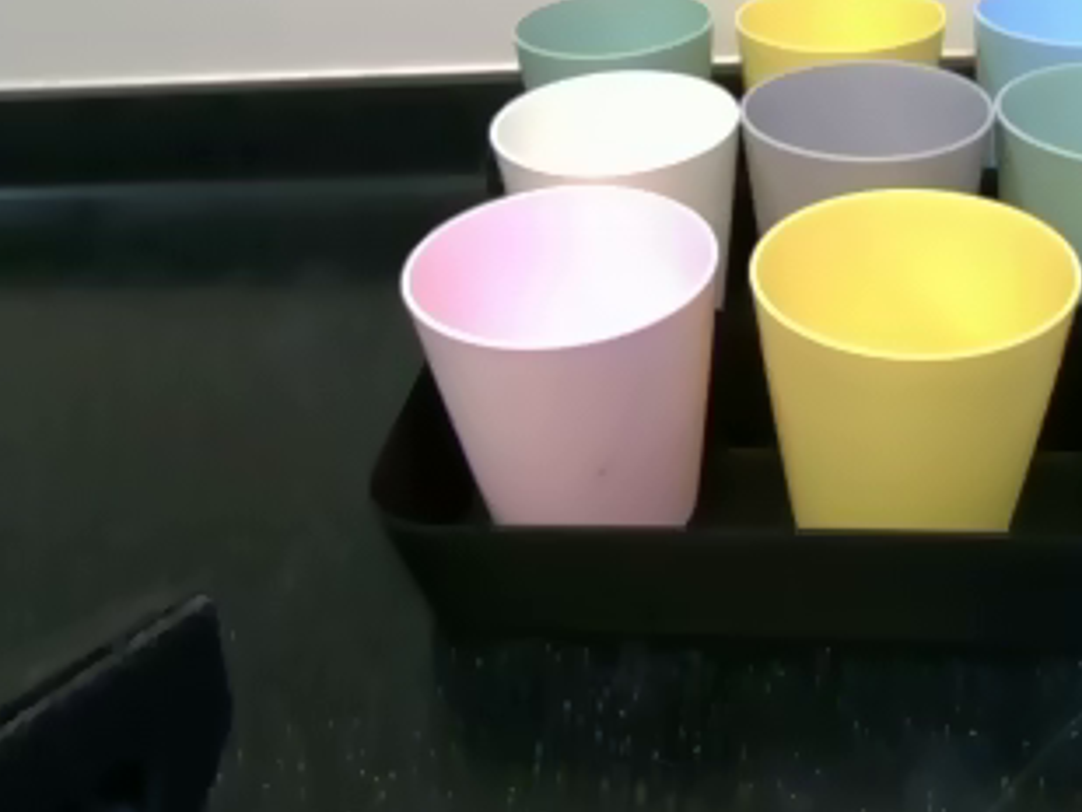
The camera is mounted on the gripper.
Question: Viewed from the camera, which direction does the yellow cup near (912,278) move if it trades places with the pink cup near (562,278): left or right?
Answer: Left

Question: Would it be false to say the pink cup near (562,278) is to the left of the yellow cup near (912,278) from the camera's view?
Answer: No

